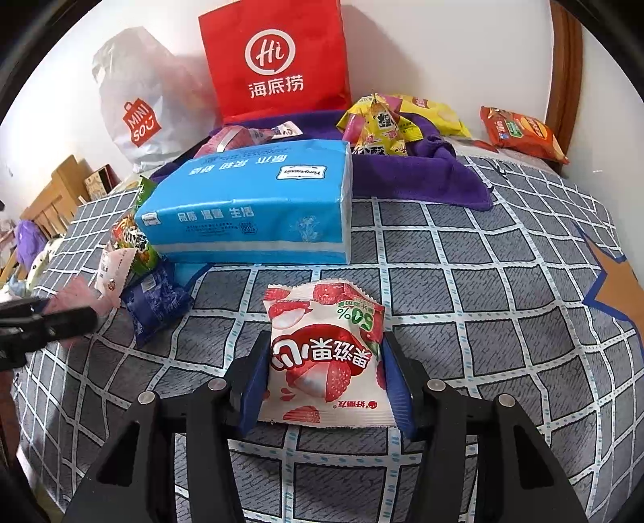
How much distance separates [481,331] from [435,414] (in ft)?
0.258

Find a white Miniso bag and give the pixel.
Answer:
(137,113)

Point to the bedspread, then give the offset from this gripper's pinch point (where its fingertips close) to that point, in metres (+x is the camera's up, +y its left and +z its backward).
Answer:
[483, 282], offset (0.031, -0.101, -0.010)

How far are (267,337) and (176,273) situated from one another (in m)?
0.117

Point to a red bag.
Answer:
(278, 60)

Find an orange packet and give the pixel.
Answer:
[519,129]

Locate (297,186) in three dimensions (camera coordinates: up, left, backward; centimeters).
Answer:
(4.7, 1.6, -12.6)

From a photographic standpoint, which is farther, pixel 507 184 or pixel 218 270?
pixel 507 184

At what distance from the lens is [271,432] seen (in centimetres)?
9.2

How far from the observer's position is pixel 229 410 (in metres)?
0.066

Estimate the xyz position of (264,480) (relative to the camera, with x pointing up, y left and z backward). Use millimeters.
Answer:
(-89, 27, -77)

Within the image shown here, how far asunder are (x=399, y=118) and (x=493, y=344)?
0.845ft

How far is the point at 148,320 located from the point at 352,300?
13.0 centimetres

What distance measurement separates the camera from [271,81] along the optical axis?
300 millimetres

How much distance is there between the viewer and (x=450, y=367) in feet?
0.355

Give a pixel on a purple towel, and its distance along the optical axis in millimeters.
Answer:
(423,173), 183 millimeters

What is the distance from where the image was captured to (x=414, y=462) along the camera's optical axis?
7.8cm

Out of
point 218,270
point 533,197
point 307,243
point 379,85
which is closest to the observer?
point 307,243

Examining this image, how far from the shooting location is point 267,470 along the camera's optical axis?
0.262ft

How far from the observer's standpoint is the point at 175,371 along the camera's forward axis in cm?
11.5

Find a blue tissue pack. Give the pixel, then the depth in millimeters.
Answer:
[254, 205], 126 millimeters

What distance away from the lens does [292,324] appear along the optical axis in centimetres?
10.7

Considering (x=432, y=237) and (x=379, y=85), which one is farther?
(x=379, y=85)
